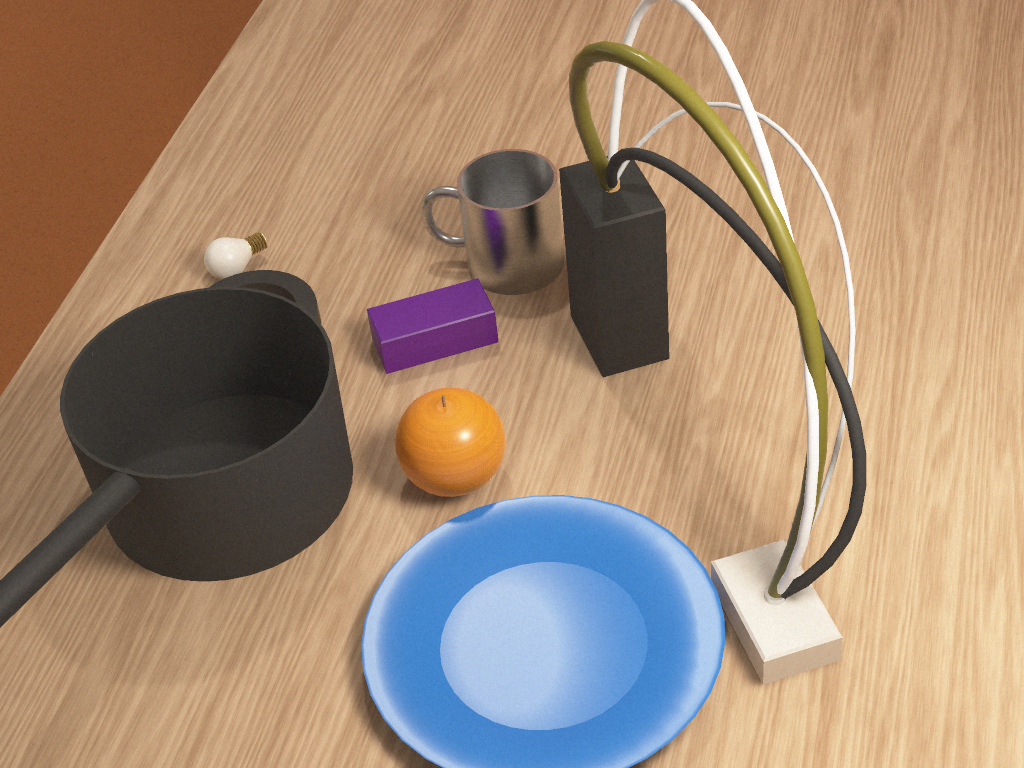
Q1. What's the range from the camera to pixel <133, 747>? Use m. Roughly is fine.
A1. 1.1

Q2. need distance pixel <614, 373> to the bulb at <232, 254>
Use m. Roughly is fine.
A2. 0.4

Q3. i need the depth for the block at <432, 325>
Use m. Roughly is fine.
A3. 1.4

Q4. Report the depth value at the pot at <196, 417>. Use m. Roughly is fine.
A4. 1.3

